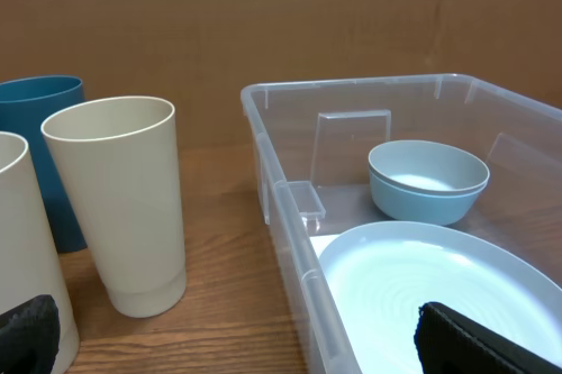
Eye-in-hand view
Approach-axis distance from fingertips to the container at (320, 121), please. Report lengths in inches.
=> About 14.3 in.
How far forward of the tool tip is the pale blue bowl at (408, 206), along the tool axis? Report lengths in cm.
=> 26.0 cm in the pointing direction.
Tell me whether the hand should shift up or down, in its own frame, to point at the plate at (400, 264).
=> Move down.
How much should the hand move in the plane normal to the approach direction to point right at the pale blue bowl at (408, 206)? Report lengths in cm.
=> It's 17.4 cm right and 11.4 cm down.
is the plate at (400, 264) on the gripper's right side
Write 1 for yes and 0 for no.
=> 1
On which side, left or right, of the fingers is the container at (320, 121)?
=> Right.
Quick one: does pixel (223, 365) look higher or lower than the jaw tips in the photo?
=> In the photo, pixel (223, 365) appears lower than the jaw tips.
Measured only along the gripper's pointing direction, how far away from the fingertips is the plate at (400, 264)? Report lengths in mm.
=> Estimated 190 mm.
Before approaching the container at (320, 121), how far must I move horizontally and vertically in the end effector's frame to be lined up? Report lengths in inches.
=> You'd move 3.8 in right and 2.1 in down.
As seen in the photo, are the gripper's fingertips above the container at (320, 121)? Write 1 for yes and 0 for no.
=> 0.
